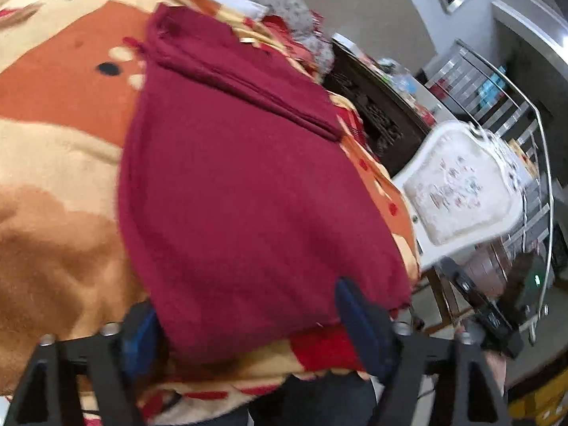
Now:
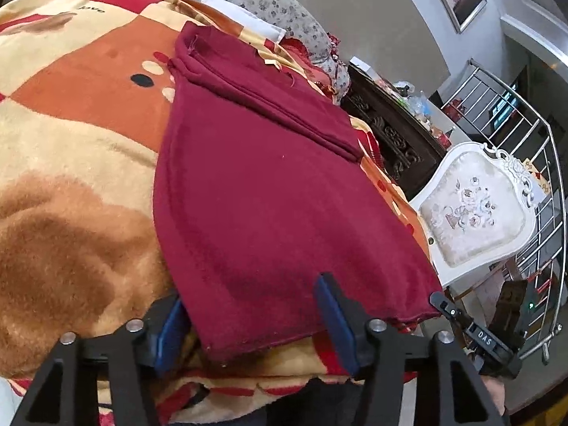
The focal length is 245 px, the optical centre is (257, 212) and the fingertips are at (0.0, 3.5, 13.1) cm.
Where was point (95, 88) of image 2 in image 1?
[59, 84]
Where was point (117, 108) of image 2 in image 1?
[81, 103]
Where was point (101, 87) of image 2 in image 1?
[65, 81]
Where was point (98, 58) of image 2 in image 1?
[63, 50]
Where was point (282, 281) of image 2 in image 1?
[256, 281]
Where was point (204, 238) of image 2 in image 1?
[171, 240]
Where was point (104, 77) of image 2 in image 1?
[69, 70]
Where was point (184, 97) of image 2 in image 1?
[152, 83]
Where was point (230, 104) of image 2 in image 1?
[203, 87]
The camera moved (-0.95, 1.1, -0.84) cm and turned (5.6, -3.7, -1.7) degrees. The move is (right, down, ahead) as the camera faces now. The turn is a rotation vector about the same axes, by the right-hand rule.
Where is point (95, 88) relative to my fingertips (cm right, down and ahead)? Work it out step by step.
In image 1: (59, 84)
Lens distortion: too large to triangulate
Depth by eye: about 15.5 cm
Right of the camera: about -13.8 cm
Down from the camera: about -10.6 cm
From the fingertips = (right, down, depth) - fingertips = (-13.8, -10.6, 15.5) - (0.0, 3.5, 13.1) = (-13.8, -14.1, 2.4) cm
Between the fingers? no
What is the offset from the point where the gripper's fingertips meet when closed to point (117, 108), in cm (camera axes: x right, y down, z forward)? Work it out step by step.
In image 1: (81, 103)
Lens distortion: too large to triangulate
Depth by eye: about 16.1 cm
Right of the camera: about -11.3 cm
Down from the camera: about -8.5 cm
From the fingertips = (right, down, depth) - fingertips = (-11.3, -8.5, 16.1) - (0.0, 3.5, 13.1) = (-11.3, -12.0, 3.0) cm
Between the fingers? no
